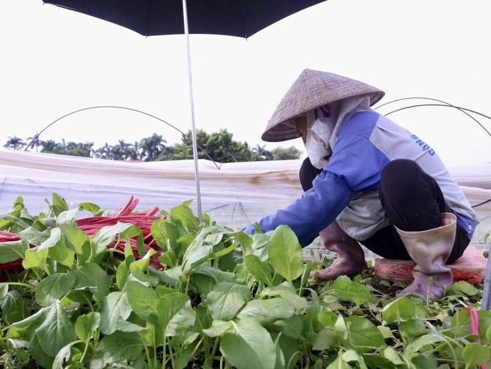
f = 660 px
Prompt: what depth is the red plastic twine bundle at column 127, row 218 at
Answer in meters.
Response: 1.98 meters

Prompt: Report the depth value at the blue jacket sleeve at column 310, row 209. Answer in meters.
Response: 2.15 meters

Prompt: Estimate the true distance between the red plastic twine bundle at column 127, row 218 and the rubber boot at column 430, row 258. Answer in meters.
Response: 1.04 meters

